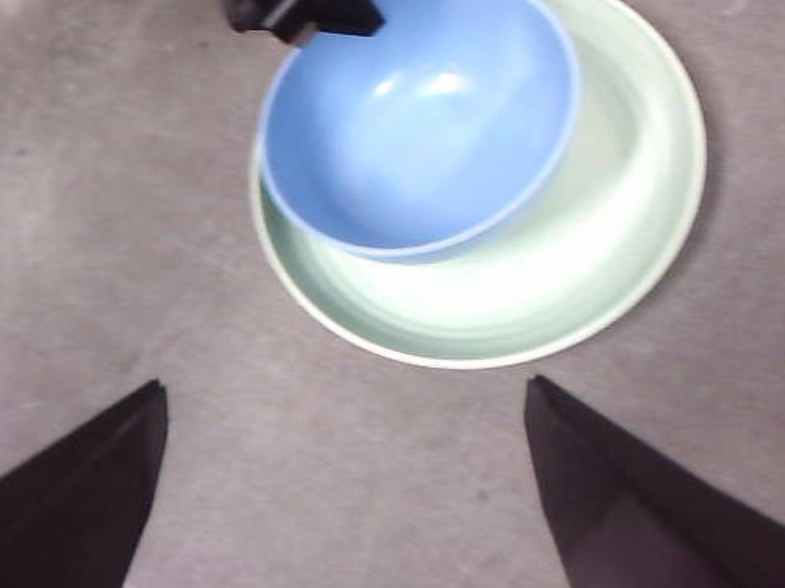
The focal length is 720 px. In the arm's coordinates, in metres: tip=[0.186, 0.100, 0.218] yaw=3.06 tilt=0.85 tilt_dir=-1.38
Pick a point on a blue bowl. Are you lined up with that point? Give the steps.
Blue bowl: pixel (408, 136)
Where the gripper would land if it went straight down: (480, 501)
Offset right in the picture ~ -0.022 m
Offset up in the picture ~ 0.167 m
Picture right, in the arm's axes = (cos(yaw), sin(yaw)) = (cos(3.06), sin(3.06)) = (-0.997, 0.082)
Picture up, in the arm's axes = (-sin(yaw), cos(yaw)) = (-0.082, -0.997)
Move = offset right * picture right + offset up * picture up = -0.022 * (-0.997, 0.082) + 0.167 * (-0.082, -0.997) = (0.008, -0.168) m
New position = tip + move = (0.186, 0.100) + (0.008, -0.168) = (0.194, -0.068) m
Distance to move = sqrt(0.008**2 + (-0.168)**2) = 0.168 m
Lined up (within 0.02 m)? 0.168 >= 0.02, so no
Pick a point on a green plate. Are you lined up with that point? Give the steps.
Green plate: pixel (597, 240)
Where the gripper would land if it went straight down: (480, 501)
Offset right in the picture ~ 0.059 m
Offset up in the picture ~ 0.108 m
Picture right, in the arm's axes = (cos(yaw), sin(yaw)) = (cos(3.06), sin(3.06)) = (-0.997, 0.082)
Picture up, in the arm's axes = (-sin(yaw), cos(yaw)) = (-0.082, -0.997)
Move = offset right * picture right + offset up * picture up = 0.059 * (-0.997, 0.082) + 0.108 * (-0.082, -0.997) = (-0.068, -0.103) m
New position = tip + move = (0.186, 0.100) + (-0.068, -0.103) = (0.118, -0.003) m
Distance to move = sqrt((-0.068)**2 + (-0.103)**2) = 0.123 m
Lined up (within 0.02 m)? 0.123 >= 0.02, so no
